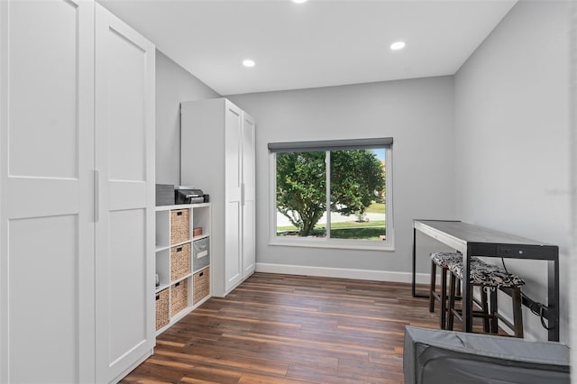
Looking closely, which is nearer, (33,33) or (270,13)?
(33,33)

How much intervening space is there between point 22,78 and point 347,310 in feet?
9.18

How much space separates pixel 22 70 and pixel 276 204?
10.2 feet

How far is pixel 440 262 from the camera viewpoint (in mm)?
2463

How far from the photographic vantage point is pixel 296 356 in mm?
2045

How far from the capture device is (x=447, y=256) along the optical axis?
251 centimetres

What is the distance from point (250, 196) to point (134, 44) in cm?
227

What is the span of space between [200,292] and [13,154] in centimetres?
211

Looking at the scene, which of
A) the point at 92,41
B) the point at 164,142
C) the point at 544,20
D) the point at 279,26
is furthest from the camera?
the point at 164,142

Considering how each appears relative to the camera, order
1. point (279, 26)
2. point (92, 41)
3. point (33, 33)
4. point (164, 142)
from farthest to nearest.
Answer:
point (164, 142), point (279, 26), point (92, 41), point (33, 33)

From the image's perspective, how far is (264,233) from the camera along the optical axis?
4074mm

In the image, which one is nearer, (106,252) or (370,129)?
(106,252)

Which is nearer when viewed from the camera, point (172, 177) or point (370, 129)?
point (172, 177)

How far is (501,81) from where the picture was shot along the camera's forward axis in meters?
2.43

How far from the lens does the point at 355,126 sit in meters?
3.78

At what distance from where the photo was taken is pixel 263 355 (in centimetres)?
205

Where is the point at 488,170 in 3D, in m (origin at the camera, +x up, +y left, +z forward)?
(0.19, -1.81, 2.67)

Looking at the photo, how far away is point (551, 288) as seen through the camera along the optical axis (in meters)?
1.66

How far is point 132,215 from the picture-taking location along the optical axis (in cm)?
186

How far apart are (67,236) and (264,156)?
9.28 feet

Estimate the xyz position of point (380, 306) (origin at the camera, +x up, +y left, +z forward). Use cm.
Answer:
(-112, -89, 288)

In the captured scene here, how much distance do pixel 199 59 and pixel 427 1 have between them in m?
2.15

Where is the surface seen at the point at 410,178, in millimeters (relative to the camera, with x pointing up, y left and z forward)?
(161, -1501, 3623)
